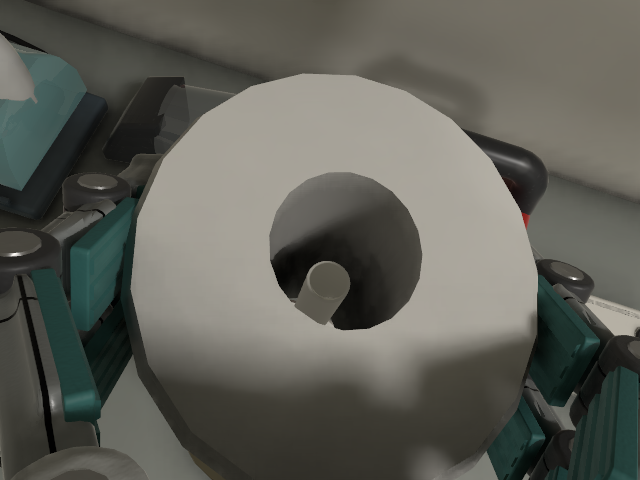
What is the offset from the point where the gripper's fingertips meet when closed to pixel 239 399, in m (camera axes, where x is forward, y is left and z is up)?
(-0.057, 0.016, -0.021)

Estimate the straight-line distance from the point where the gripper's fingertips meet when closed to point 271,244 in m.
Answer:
0.026

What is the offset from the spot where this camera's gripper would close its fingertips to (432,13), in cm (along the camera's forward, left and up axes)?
(26.2, -9.6, 20.4)

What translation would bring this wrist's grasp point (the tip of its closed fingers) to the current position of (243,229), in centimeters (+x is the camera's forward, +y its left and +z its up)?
(-4.1, 1.8, 1.3)

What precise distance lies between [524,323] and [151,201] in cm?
8.8

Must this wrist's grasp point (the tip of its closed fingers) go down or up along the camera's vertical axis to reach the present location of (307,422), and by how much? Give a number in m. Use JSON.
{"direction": "down", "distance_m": 0.025}

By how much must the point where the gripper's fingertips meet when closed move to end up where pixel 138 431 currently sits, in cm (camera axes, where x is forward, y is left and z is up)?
(21.5, 13.8, -13.5)

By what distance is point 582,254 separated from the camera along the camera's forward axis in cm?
50.1

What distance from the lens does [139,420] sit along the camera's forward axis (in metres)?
0.366

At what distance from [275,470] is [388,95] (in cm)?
9.7

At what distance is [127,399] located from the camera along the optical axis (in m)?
0.371

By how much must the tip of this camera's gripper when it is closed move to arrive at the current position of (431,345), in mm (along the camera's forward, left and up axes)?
(-46, -23, -13)

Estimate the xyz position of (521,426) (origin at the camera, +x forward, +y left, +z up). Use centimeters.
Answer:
(11.5, -4.8, -4.5)

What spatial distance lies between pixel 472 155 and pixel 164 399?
95 mm

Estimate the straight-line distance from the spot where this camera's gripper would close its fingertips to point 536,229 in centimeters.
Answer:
42.3

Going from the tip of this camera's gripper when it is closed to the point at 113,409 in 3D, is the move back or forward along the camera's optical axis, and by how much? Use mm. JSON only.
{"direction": "forward", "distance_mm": 218}

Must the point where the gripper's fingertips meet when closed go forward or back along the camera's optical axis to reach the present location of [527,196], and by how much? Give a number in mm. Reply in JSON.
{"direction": "forward", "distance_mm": 218}

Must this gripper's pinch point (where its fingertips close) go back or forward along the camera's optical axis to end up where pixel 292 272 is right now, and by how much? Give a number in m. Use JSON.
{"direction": "forward", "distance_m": 0.028}

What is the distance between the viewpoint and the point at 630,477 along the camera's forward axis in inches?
2.60

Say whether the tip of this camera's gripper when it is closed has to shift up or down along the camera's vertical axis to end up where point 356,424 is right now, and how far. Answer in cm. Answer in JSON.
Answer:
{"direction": "down", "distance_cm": 2.6}
